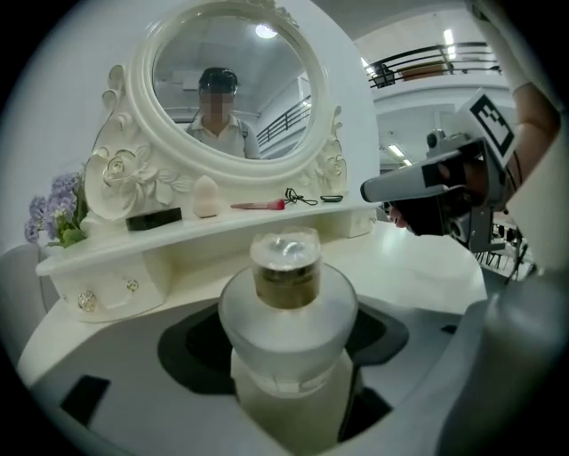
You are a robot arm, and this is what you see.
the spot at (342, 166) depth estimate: 41.5 cm
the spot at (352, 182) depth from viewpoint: 50.5 cm
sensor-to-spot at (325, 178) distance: 38.3 cm
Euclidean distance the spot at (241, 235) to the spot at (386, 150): 533.6 cm
